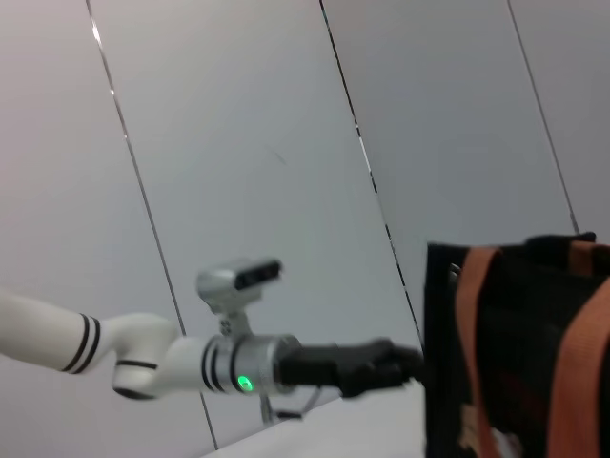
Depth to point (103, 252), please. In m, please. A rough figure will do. 0.85 meters
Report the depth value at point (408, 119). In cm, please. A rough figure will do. 88 centimeters
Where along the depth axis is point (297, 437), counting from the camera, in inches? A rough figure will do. 33 inches
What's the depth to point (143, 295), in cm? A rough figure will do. 87 centimeters
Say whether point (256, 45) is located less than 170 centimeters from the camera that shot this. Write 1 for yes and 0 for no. 1
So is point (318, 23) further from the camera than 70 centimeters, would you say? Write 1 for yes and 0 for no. 1
